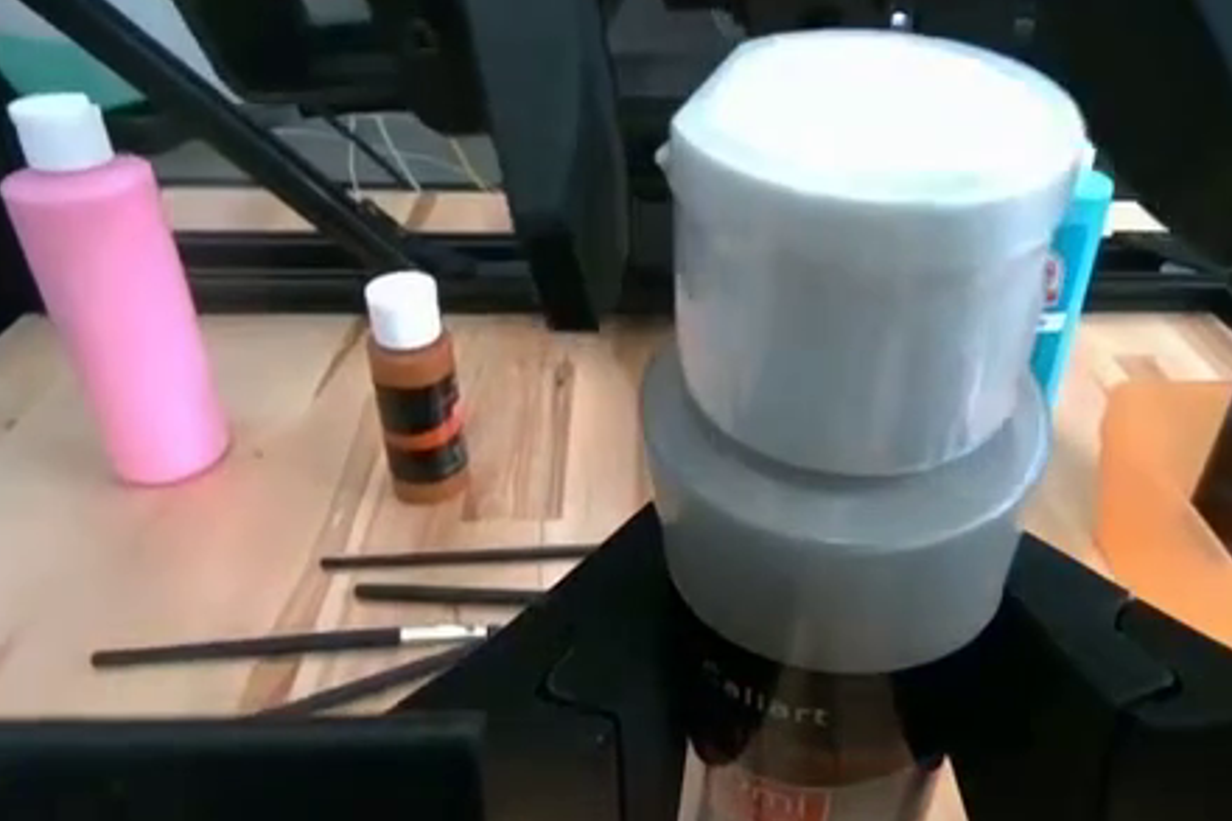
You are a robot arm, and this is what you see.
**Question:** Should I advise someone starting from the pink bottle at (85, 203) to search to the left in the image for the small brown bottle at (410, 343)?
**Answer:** no

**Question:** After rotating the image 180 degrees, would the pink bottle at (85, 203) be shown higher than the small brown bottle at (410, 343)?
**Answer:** no

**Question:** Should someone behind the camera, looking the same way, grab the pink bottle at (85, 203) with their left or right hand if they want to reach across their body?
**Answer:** right

